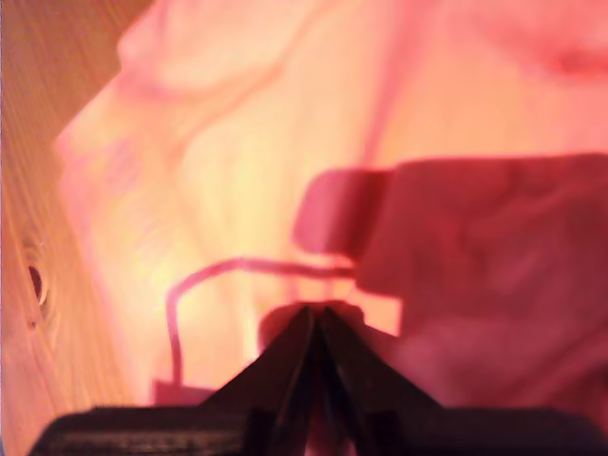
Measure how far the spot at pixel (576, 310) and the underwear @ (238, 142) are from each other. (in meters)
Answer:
approx. 0.113 m
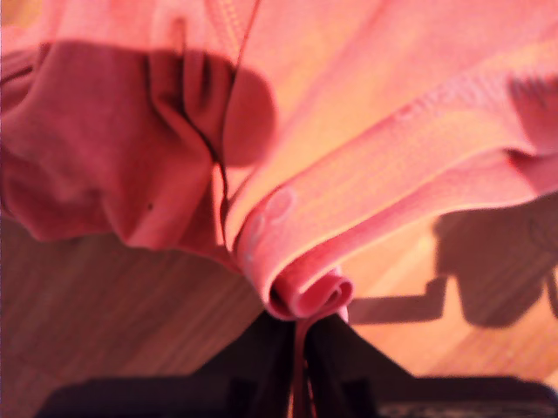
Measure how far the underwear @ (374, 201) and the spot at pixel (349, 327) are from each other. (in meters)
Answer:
approx. 0.033 m
